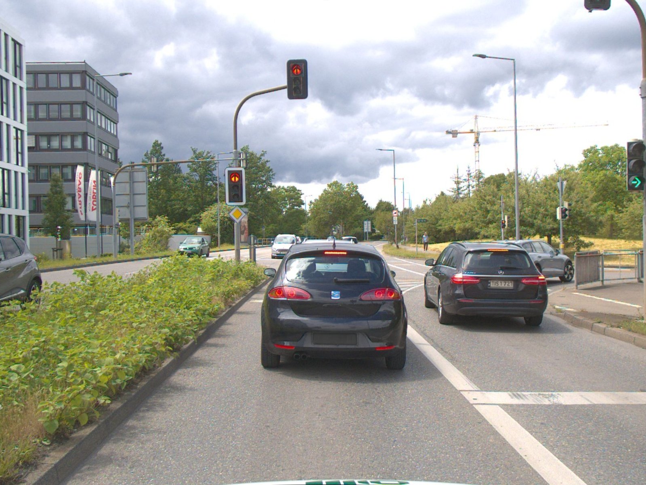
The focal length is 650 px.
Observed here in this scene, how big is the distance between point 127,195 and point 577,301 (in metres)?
35.1

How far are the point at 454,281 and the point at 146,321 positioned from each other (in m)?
5.47

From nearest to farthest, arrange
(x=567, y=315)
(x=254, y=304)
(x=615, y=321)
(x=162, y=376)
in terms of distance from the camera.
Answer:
1. (x=162, y=376)
2. (x=615, y=321)
3. (x=567, y=315)
4. (x=254, y=304)

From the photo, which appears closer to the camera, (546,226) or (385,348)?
(385,348)

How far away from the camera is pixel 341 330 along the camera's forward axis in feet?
23.4

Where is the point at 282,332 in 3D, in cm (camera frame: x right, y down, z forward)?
(-45, 93, 717)

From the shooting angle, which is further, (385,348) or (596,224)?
(596,224)

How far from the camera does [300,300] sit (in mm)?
7277

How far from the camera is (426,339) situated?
10.2 metres

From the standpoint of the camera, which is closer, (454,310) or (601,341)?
(601,341)

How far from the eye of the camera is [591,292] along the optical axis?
1795 centimetres

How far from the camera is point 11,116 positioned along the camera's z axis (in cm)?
5357

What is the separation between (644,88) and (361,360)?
729 cm

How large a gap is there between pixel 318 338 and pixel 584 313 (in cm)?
722

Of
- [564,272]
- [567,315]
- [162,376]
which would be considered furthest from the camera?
[564,272]

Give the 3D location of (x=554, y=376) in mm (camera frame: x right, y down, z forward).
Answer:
(2650, 1462, 7483)

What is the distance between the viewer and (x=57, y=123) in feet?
244

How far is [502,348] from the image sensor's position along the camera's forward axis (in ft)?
30.6

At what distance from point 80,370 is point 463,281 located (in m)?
7.07

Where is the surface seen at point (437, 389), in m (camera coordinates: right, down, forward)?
(1.21, 1.48, 6.91)

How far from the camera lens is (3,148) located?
52170mm

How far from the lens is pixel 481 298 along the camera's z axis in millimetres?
10868

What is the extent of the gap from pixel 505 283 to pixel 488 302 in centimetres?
48
